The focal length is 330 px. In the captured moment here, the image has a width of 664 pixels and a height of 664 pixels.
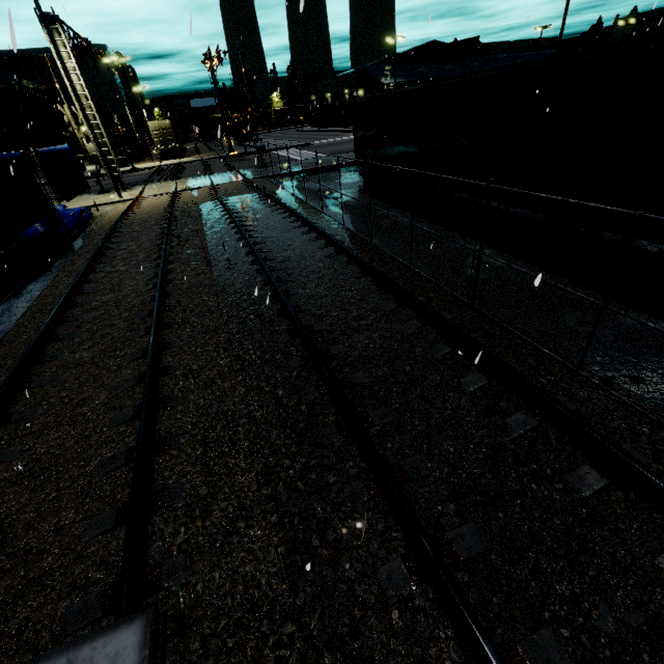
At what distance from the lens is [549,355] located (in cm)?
479

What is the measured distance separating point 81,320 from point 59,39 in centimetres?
2110

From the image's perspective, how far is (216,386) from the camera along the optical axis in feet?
16.1

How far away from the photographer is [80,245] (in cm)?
1266

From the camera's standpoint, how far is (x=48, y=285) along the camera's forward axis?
9.23 m

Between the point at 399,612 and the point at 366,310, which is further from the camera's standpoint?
the point at 366,310

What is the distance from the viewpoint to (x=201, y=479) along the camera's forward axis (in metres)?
3.60

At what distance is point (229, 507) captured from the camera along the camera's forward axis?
132 inches

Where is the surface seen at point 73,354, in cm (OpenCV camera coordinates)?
(-464, 40, 595)

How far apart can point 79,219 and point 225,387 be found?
1581 centimetres

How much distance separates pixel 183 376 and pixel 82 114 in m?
23.5

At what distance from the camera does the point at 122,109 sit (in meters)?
58.6

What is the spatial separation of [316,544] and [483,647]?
1.41m

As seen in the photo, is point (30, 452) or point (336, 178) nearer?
point (30, 452)

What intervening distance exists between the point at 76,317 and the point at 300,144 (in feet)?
131

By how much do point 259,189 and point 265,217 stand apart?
5076 mm

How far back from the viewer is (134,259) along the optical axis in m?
10.0

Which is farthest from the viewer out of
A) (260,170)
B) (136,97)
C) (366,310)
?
(136,97)

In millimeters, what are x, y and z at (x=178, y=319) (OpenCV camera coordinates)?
(-3045, -258, 6605)

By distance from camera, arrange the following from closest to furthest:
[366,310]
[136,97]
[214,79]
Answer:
[366,310] → [214,79] → [136,97]

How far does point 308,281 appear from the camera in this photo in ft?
24.6

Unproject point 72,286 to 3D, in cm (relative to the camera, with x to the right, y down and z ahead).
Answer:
(-633, -110, 809)

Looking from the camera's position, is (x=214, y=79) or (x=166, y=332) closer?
(x=166, y=332)
